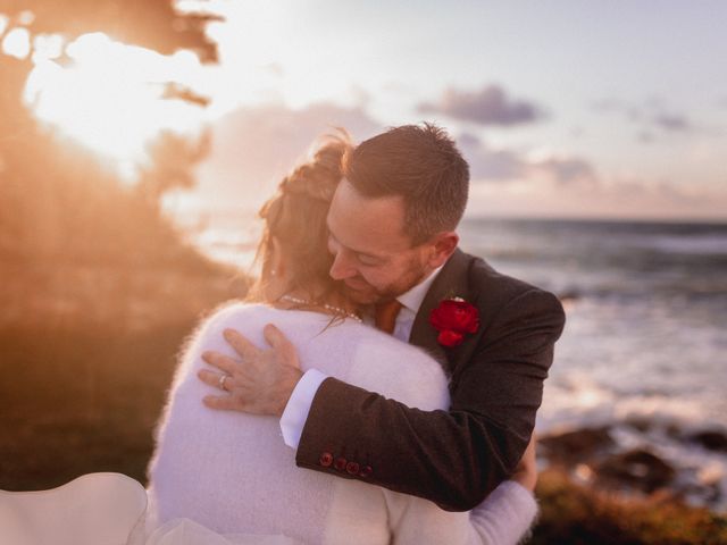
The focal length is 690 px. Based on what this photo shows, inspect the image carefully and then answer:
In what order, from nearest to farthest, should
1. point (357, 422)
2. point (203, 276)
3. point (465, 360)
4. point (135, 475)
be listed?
point (357, 422) < point (465, 360) < point (135, 475) < point (203, 276)

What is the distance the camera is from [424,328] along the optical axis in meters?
2.47

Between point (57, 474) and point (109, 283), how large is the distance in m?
9.68

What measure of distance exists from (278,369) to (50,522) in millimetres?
687

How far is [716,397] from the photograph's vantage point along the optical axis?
49.4ft

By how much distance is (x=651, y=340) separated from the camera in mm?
21766

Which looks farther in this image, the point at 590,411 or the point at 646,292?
the point at 646,292

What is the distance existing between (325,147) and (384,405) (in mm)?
1172

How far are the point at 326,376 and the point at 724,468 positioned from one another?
11.2 m

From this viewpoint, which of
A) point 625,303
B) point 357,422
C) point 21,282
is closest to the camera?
point 357,422

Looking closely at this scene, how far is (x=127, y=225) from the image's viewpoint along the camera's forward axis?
2092cm

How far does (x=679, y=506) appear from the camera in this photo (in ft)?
24.3

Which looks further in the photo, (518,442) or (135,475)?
(135,475)

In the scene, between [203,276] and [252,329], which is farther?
[203,276]

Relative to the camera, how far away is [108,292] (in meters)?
14.4

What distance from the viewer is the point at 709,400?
14.9 metres

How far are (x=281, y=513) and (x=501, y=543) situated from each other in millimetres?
758

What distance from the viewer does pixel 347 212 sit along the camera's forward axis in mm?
2244

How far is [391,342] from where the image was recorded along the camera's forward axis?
189cm

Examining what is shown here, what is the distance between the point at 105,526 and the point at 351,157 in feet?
4.33

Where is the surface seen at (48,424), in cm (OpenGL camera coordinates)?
(-345, -166, -758)

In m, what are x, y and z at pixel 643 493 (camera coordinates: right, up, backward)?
(4.03, -3.18, -9.96)

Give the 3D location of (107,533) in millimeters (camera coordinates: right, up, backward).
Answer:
(-663, -675, -1793)
